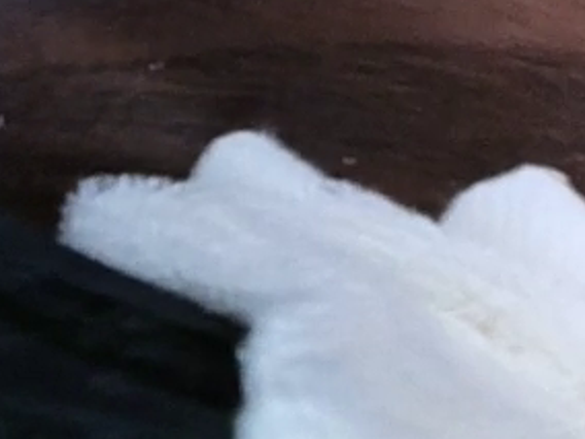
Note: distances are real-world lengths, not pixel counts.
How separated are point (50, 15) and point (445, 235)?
58 millimetres

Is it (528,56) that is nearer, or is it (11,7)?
(528,56)

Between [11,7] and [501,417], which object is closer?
[501,417]

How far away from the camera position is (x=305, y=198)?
0.078 metres

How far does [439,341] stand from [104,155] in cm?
4.8

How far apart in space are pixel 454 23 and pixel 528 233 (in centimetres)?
2.3

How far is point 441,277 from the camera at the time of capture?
0.231 feet

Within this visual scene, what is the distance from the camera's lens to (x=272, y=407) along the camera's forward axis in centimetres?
5.7

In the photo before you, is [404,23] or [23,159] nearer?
[404,23]

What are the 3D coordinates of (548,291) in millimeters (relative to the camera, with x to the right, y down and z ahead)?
(26, 7, 68)

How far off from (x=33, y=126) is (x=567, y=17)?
6.8 cm

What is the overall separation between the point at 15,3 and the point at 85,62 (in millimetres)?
15

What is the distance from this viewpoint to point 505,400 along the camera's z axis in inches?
2.51

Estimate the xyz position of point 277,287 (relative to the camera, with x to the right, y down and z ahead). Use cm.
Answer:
(-0.2, 0.7, 6.9)

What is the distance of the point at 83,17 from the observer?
85 mm

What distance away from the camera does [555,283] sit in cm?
6.8

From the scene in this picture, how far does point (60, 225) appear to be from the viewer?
92mm

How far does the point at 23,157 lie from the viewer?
0.092 m

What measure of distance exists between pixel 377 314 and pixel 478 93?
0.99 inches

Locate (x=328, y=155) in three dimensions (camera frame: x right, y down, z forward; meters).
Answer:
(0.004, -0.007, 0.077)

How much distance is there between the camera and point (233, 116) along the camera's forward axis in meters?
0.081
